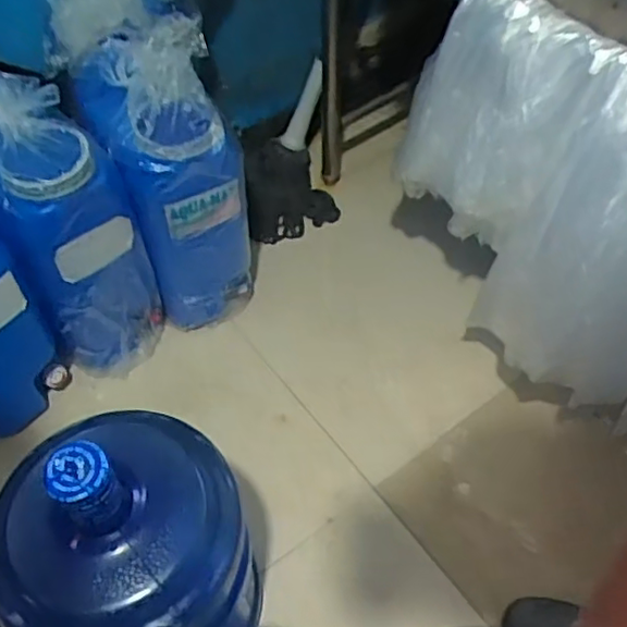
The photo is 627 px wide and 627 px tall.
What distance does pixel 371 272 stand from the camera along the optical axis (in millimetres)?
1396

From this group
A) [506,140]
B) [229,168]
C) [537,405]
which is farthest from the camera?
[537,405]

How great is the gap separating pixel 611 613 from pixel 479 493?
681mm

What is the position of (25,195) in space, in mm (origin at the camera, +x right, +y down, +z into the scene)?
(-379, -156, 911)

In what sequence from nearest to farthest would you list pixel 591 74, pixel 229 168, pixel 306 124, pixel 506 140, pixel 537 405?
pixel 591 74 < pixel 506 140 < pixel 229 168 < pixel 537 405 < pixel 306 124

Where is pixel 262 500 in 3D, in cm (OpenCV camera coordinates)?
(-7.8, 28.7, 106.5)

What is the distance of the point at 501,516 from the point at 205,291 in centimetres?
60.6

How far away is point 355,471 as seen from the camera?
1.105 metres

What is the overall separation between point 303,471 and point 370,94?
102.4cm

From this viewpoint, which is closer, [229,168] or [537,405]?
[229,168]

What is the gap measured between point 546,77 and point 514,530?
2.123 feet

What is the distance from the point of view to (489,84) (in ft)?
3.003

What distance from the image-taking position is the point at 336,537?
3.420 feet

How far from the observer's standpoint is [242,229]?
1150 mm

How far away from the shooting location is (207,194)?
1.027 meters

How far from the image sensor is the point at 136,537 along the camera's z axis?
2.187ft

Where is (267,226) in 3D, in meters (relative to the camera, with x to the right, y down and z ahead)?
(-0.093, -0.175, 1.393)

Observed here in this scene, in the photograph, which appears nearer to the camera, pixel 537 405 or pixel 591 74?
pixel 591 74

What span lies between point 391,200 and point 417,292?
0.213 m

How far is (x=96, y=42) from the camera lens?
1097 mm

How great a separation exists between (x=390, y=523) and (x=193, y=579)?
1.492ft

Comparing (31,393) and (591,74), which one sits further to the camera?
(31,393)

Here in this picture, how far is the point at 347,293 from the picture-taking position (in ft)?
4.485
